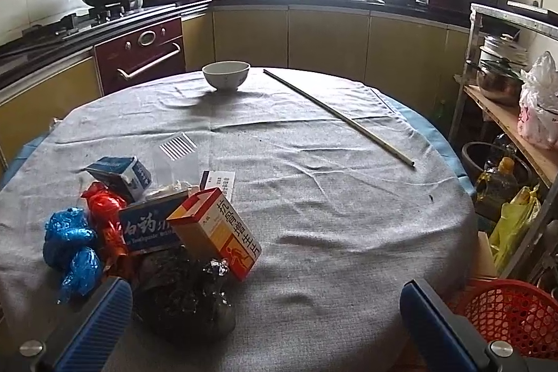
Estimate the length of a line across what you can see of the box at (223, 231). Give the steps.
Actual span ≈ 5.7 cm
Edge pixels: (193, 255), (241, 219)
Apparent span = √((241 - 193)² + (255 - 219)²) = 60 px
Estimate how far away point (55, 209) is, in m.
0.412
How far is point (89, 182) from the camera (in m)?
0.465
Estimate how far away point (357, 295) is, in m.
0.298
